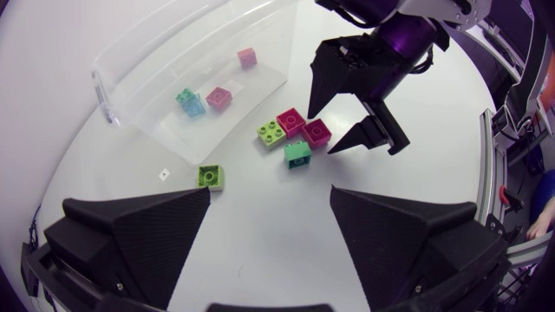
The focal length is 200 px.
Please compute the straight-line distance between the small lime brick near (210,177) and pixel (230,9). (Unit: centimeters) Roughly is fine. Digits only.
31
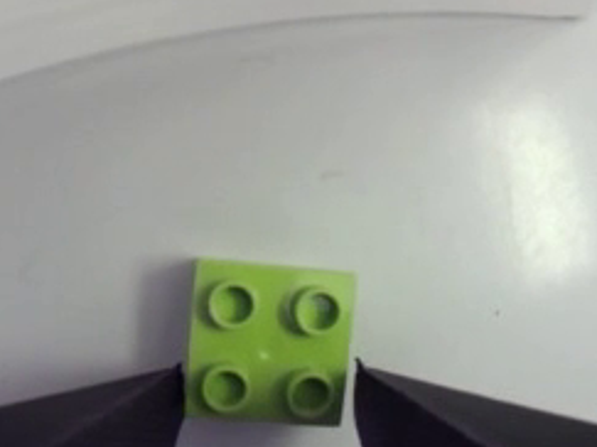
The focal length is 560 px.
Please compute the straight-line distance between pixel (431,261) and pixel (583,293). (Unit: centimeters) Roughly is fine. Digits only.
5
